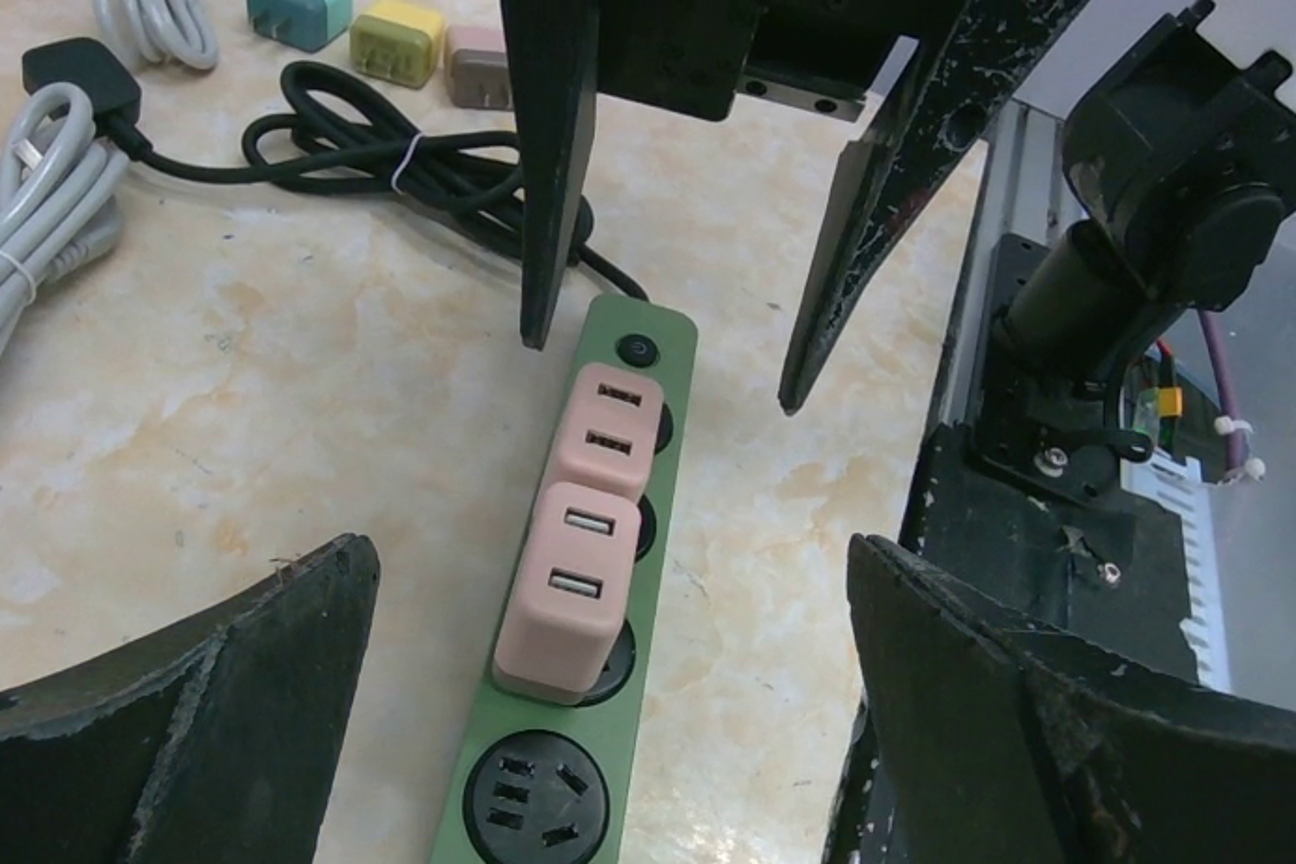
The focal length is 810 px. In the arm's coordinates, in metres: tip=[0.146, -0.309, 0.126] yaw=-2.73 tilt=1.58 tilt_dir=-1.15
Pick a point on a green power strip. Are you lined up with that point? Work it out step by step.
Green power strip: at (547, 810)
Going straight down, the gripper lands at: (560, 689)
Gap right in the image: about 0.002 m
Gap up in the image: about -0.020 m
Image right, in the arm's axes = (cos(yaw), sin(yaw)) = (cos(-2.73), sin(-2.73)) = (-0.916, -0.400)
Image up, in the arm's axes = (-sin(yaw), cos(yaw)) = (0.400, -0.916)
Move = gap right * image right + gap up * image up = 0.002 * (-0.916, -0.400) + (-0.020) * (0.400, -0.916) = (-0.010, 0.018) m
New position = tip + move = (0.146, -0.309) + (-0.010, 0.018) = (0.136, -0.291) m
Distance to move = sqrt((-0.010)^2 + 0.018^2) = 0.021 m
Lined up (within 0.02 m)? 0.021 >= 0.02, so no
